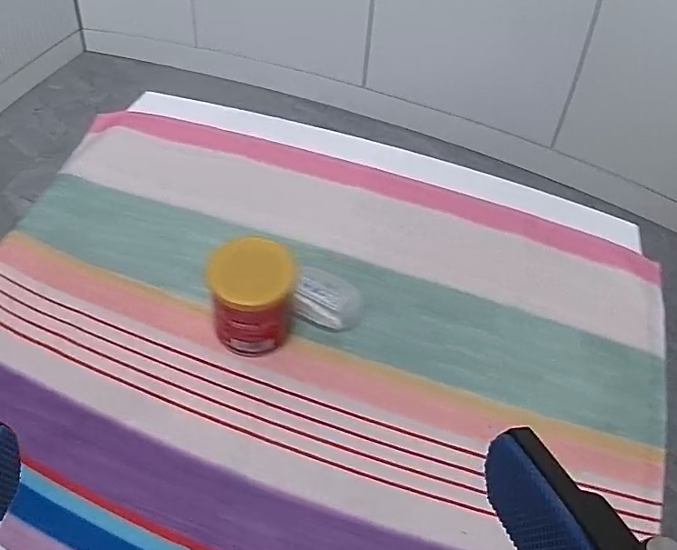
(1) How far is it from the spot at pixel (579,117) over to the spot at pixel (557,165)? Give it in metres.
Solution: 0.140 m
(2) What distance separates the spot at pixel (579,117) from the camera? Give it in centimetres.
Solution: 111.9 cm
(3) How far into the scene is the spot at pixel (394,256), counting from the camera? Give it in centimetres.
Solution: 44.4 cm
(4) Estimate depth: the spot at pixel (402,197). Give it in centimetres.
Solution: 49.0 cm
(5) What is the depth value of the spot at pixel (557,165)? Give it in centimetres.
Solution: 122.7 cm
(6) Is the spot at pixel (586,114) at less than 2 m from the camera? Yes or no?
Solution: Yes
